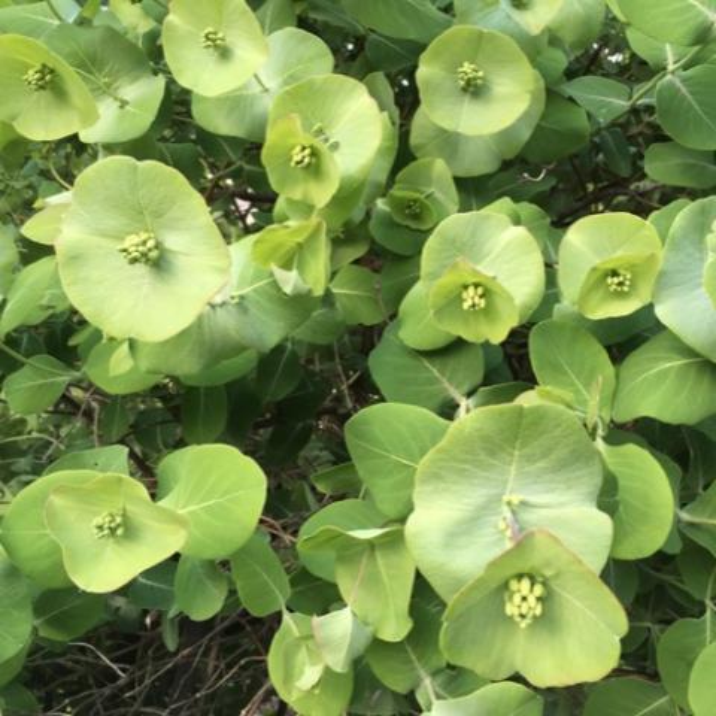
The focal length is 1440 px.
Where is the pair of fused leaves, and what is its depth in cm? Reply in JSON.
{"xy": [139, 249], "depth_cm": 53.1}
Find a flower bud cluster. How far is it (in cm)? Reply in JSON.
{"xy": [524, 598], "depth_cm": 46.3}
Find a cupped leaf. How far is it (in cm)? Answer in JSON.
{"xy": [504, 492], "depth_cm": 47.2}
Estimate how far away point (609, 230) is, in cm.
53.8
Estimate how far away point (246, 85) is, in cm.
58.8
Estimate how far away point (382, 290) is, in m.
0.597
